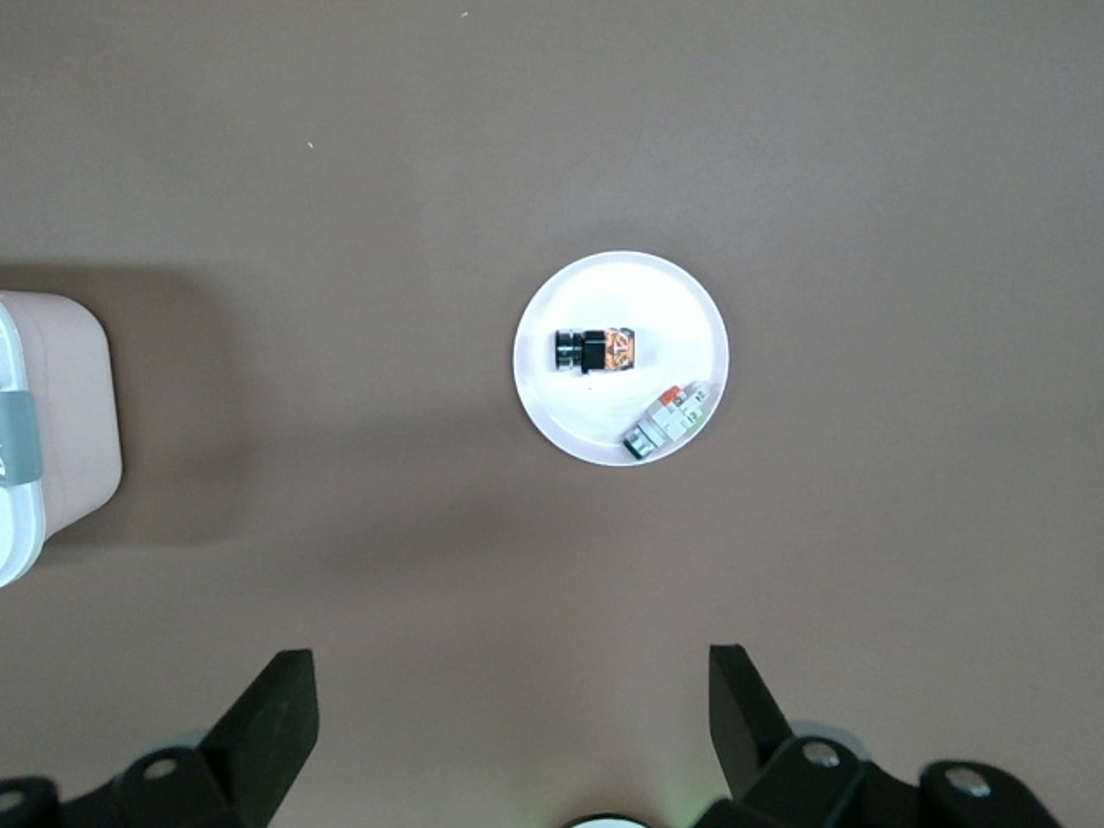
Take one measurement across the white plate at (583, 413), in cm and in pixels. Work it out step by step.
True span ~ 18.5 cm
Opposite edges: (514, 358), (728, 358)
Span in pixels = 728 - 514 = 214 px
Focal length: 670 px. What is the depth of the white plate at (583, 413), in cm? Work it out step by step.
Distance from the camera = focal length * true span / span in pixels = 670 * 18.5 / 214 = 57.9 cm
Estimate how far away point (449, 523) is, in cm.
62.0
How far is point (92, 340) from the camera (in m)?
0.568
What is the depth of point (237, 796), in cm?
11.4
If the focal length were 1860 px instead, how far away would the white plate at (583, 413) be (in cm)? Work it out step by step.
Distance from the camera = focal length * true span / span in pixels = 1860 * 18.5 / 214 = 160.8 cm
